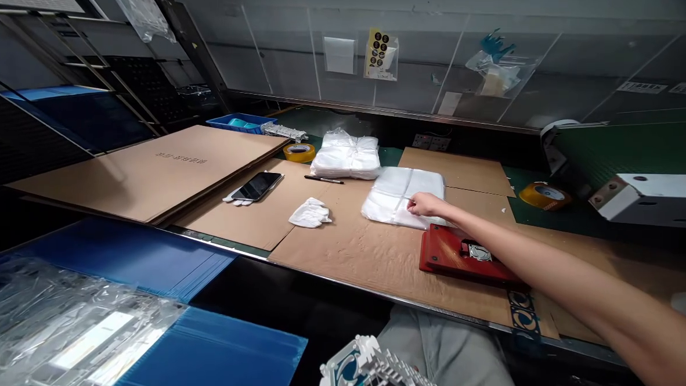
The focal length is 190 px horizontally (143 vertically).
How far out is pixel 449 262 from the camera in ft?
1.03

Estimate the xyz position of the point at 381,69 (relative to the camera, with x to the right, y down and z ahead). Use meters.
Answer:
(0.119, -0.500, 0.574)

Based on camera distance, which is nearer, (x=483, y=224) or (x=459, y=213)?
(x=483, y=224)

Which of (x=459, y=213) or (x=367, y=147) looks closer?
(x=459, y=213)

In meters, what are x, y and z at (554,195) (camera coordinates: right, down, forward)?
(0.676, 0.008, 0.511)

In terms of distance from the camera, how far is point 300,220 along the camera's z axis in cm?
47.1

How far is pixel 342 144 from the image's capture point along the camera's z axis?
2.298ft

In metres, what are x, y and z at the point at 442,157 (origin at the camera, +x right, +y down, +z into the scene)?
(0.408, -0.195, 0.726)

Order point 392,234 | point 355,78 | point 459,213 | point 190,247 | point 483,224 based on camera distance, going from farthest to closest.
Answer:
point 355,78
point 190,247
point 392,234
point 459,213
point 483,224

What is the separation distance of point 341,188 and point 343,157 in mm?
145

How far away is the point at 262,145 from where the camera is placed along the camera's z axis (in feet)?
2.63

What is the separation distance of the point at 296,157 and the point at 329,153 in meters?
0.14

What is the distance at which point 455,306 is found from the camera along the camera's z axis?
304mm

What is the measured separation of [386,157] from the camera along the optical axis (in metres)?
0.74

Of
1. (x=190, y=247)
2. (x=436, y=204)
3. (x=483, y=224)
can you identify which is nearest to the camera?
(x=483, y=224)

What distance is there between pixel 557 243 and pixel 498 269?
0.27 meters

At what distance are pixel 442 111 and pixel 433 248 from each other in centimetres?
60.9

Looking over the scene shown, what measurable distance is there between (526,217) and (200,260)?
2.751 ft

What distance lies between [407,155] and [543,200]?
480 millimetres

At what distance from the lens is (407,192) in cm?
54.4

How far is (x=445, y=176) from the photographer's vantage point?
62.5 cm

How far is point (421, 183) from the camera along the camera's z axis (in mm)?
579

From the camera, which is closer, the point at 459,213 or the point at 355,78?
the point at 459,213
